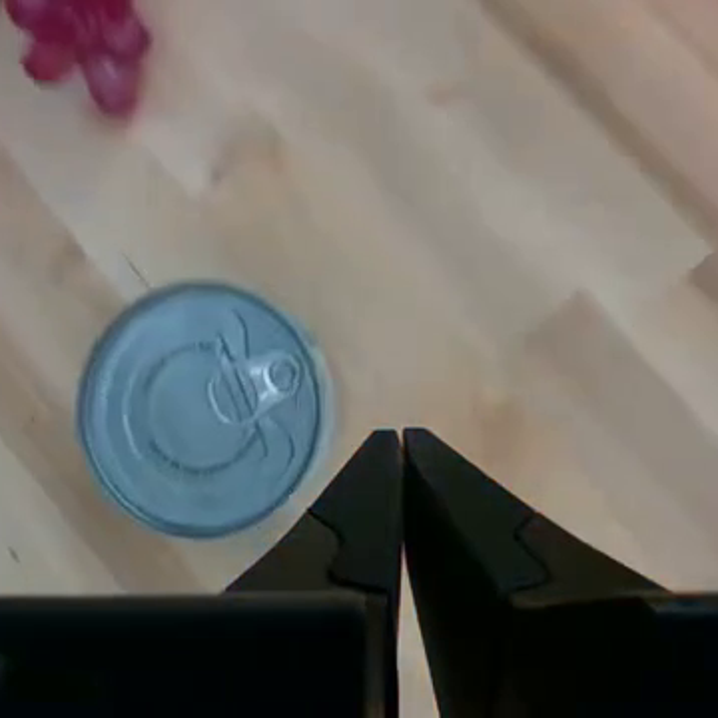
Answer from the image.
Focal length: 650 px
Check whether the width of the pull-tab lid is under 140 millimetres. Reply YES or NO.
YES
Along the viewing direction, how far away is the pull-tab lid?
roughly 217 millimetres
